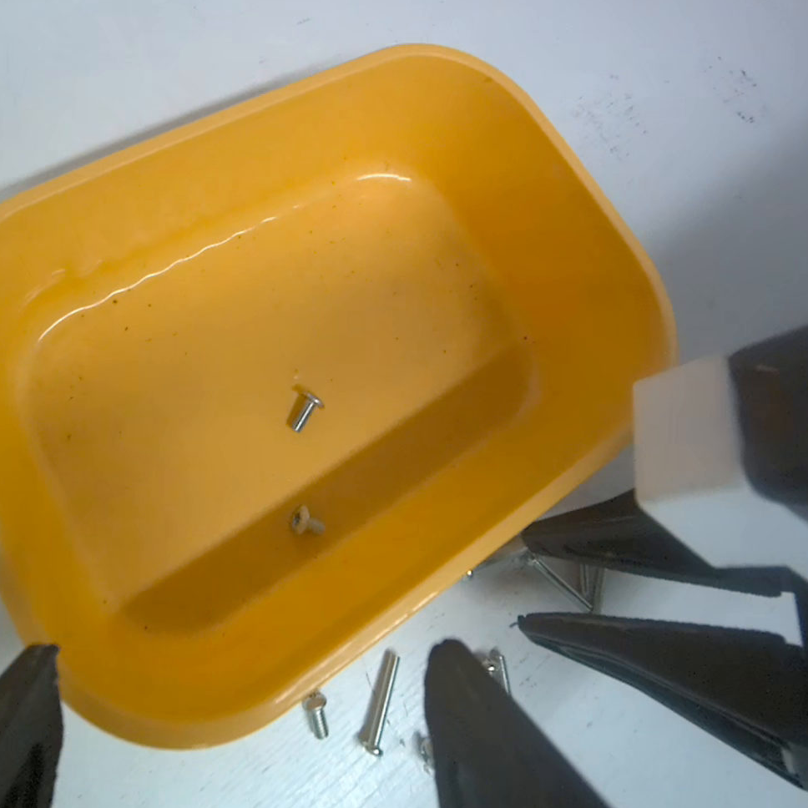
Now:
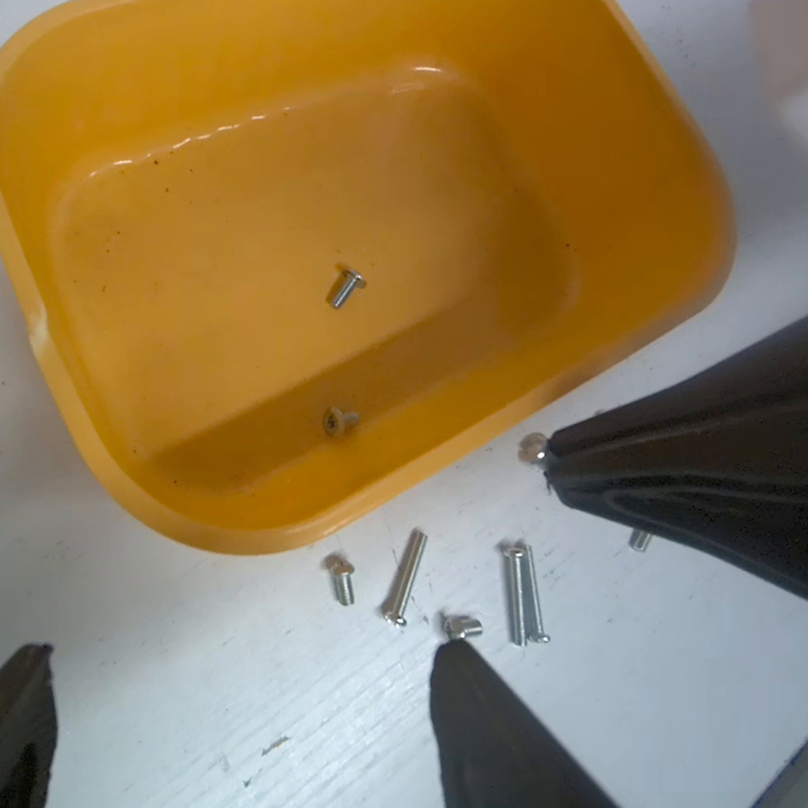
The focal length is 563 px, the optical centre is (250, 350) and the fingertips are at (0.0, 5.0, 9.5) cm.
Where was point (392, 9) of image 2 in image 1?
[335, 134]
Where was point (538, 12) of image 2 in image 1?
[475, 127]
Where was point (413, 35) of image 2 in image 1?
[361, 149]
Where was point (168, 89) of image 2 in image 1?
[119, 241]
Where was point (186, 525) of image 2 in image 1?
[138, 724]
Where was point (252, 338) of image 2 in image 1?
[215, 471]
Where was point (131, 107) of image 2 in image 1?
[84, 264]
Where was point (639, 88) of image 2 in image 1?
[575, 200]
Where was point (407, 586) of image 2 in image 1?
[382, 711]
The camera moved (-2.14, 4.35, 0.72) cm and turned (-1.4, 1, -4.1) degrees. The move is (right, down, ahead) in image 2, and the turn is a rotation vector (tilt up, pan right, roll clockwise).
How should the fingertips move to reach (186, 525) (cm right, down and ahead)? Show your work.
Same point in image 1: (138, 724)
Lens distortion: small
Corrected for the turn = (138, 724) rotated by (1.4, -1, 4.1) degrees = (104, 697)
Shift in y = 697 - 525 = 172 px
Pixels from centre = 697 - 350 = 347 px
Depth = (focal length · move down - pixels from centre · move ahead) / shift = (563 · 4.35 - 347 · 0.72) / 172 = (2449.05 - 249.84) / 172 = 2199.21 / 172 = 12.8 cm
Right of the camera ≈ -1.4 cm
Down from the camera ≈ 3.7 cm
From the fingertips = (right, down, depth) - fingertips = (-1.4, 3.7, 12.8) - (0.0, 5.0, 9.5) = (-1.4, -1.3, 3.3) cm
Would closing now pinch that exact spot? no
